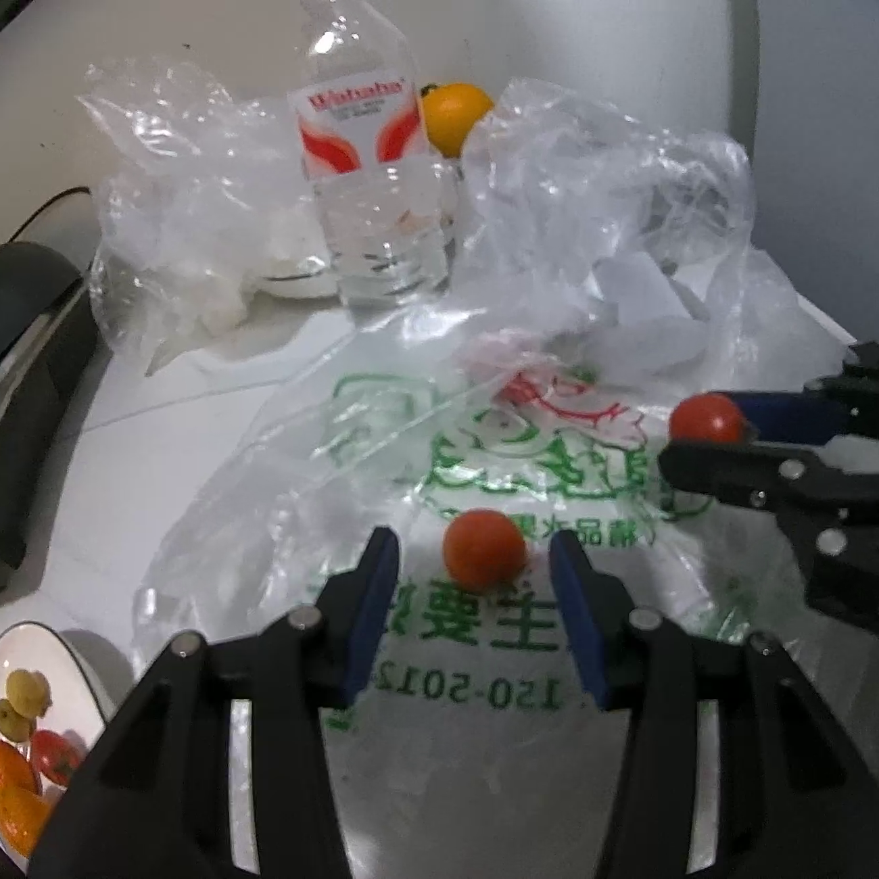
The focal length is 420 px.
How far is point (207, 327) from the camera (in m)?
0.27
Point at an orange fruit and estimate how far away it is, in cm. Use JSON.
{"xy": [454, 115], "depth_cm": 31.9}
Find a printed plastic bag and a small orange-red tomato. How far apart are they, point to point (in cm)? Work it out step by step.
Printed plastic bag: at (508, 643), depth ≈ 12.6 cm
Small orange-red tomato: at (483, 546), depth ≈ 12.7 cm
Offset across the image ≈ 3.5 cm
Depth offset = 12.7 - 12.6 = 0.1 cm
Total distance = sqrt(offset across the image^2 + depth offset^2) = sqrt(3.5^2 + 0.1^2) = 3.5 cm
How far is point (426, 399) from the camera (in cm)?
15.9
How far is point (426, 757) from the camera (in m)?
0.10
